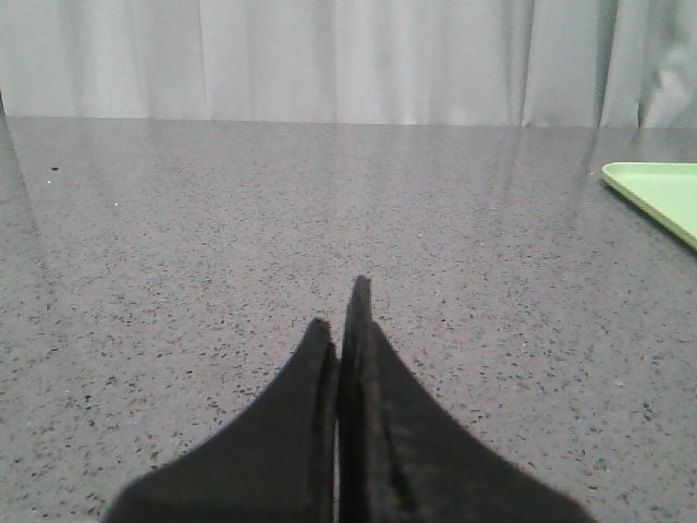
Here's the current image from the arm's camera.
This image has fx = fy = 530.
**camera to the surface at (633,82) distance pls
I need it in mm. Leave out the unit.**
737

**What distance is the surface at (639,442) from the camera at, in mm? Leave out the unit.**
212

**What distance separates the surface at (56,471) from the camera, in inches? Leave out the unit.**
7.7

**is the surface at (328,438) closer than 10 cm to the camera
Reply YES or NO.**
YES

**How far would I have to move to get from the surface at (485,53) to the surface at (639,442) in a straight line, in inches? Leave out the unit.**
24.1

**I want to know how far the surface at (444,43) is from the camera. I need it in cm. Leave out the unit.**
71.9

